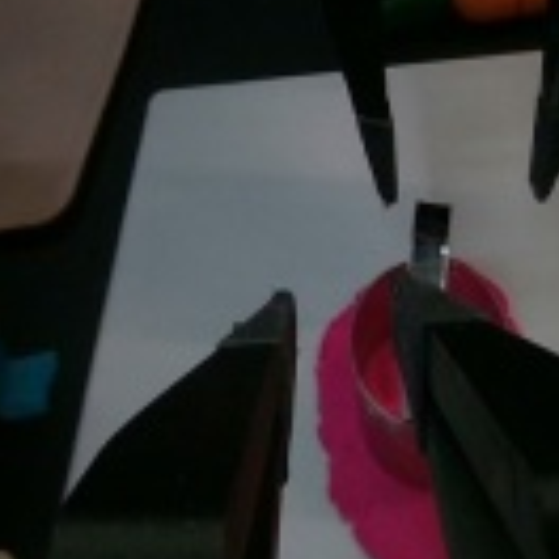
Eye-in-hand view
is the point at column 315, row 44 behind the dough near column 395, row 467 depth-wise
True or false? True
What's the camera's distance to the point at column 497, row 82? Around 35.4 cm
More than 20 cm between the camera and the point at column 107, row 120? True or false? True
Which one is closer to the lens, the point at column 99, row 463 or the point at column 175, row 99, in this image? The point at column 99, row 463
